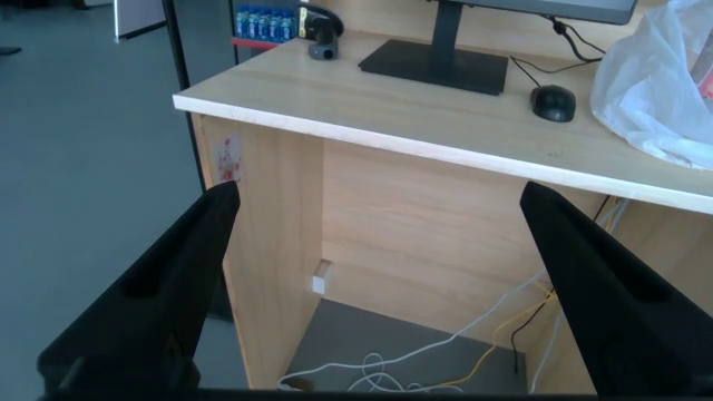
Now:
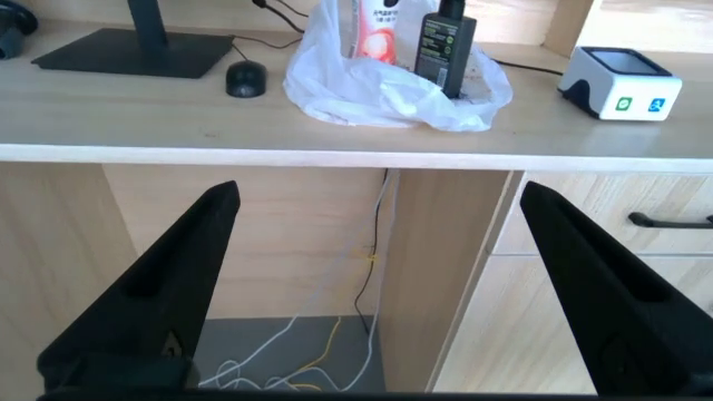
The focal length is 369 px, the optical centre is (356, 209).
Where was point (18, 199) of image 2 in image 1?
[283, 173]
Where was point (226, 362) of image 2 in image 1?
[372, 354]
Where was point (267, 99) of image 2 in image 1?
[578, 126]
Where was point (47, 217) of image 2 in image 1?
[291, 191]
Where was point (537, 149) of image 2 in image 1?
out of view
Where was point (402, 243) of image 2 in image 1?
hidden
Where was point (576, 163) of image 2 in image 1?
out of view
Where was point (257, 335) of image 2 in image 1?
[402, 338]
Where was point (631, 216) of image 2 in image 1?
out of view
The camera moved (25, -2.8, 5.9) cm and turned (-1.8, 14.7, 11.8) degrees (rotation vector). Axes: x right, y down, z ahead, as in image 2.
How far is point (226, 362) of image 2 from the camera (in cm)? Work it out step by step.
Match in image 1: (372, 354)
Lens distortion: small
Corrected for the turn = (372, 354) rotated by (1.8, -14.7, -11.8) degrees = (306, 346)
Shift in x = 306 - 226 = 80 px
Pixels from centre = 306 - 356 = -50 px
Depth = (focal length × move right - pixels from centre × move ahead) / shift = (369 × 25 - (-50) × 5.9) / 80 = (9225 - (-295)) / 80 = 9520 / 80 = 119.0 cm
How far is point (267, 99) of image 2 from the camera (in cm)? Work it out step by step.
Match in image 1: (578, 126)
Lens distortion: small
Corrected for the turn = (578, 126) rotated by (1.8, -14.7, -11.8) degrees = (446, 92)
Shift in x = 446 - 267 = 179 px
Pixels from centre = 446 - 356 = 90 px
Depth = (focal length × move right - pixels from centre × move ahead) / shift = (369 × 25 - 90 × 5.9) / 179 = (9225 - 531) / 179 = 8694 / 179 = 48.6 cm
